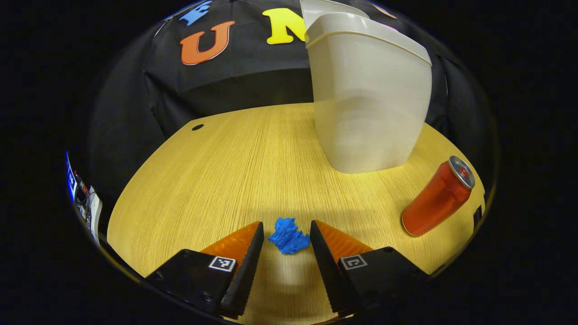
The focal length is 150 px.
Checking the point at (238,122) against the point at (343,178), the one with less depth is the point at (343,178).
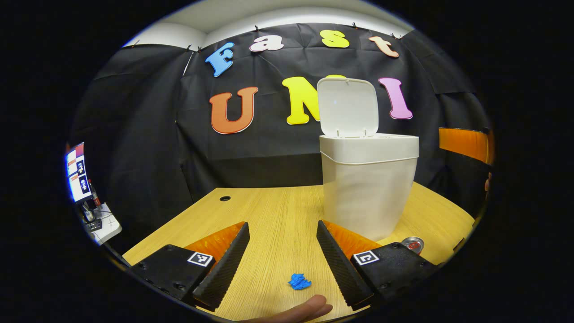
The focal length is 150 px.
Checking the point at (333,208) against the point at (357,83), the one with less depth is the point at (333,208).
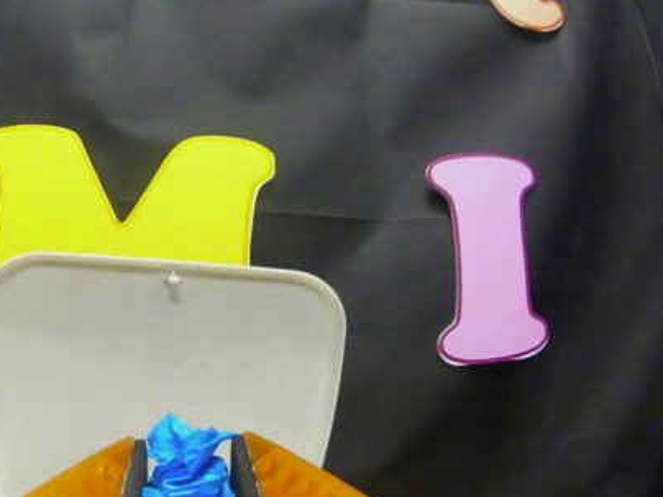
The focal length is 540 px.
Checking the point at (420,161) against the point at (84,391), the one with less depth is the point at (84,391).
